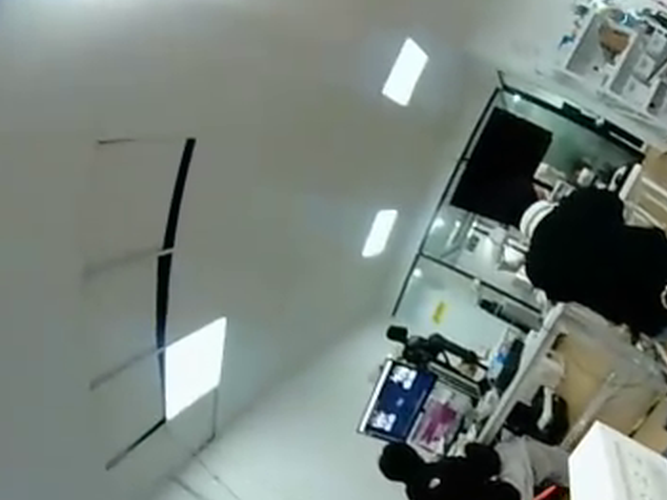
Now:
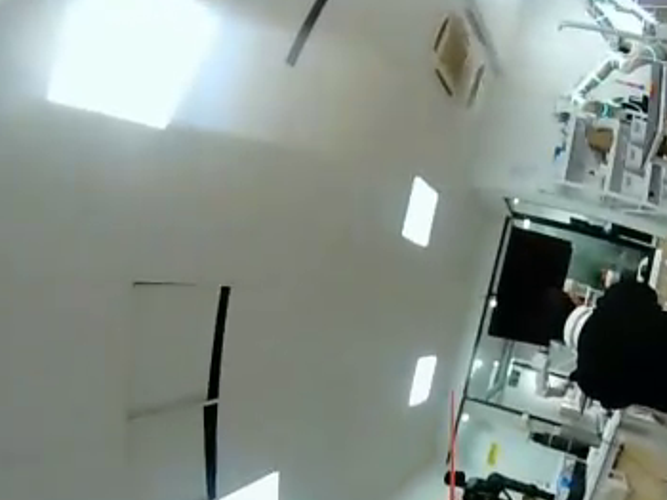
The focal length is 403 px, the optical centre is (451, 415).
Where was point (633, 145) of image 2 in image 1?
[647, 56]
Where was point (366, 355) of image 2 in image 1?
[326, 205]
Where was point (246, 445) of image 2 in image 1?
[197, 295]
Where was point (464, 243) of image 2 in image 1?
[445, 106]
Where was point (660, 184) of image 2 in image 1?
[664, 99]
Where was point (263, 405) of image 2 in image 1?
[217, 253]
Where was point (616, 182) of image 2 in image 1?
[619, 84]
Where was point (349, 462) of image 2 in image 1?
[296, 309]
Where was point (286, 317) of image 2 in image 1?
[249, 167]
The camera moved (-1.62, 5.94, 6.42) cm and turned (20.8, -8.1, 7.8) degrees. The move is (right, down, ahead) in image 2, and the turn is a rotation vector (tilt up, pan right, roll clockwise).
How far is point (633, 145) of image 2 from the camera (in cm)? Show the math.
Same point in image 1: (647, 56)
Lens distortion: too large to triangulate
Depth by eye: about 328.7 cm
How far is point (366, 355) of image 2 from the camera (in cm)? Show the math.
Same point in image 1: (326, 205)
Lens distortion: too large to triangulate
Depth by eye: about 338.1 cm
